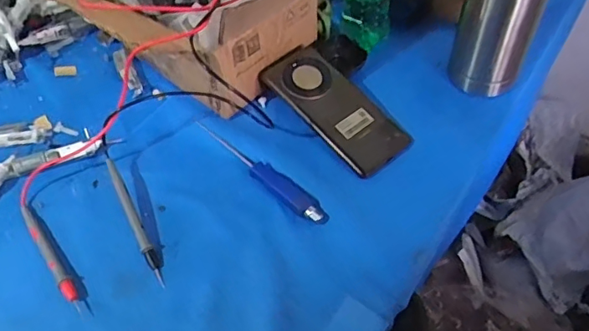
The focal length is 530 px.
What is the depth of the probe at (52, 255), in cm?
49.1
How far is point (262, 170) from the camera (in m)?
0.533
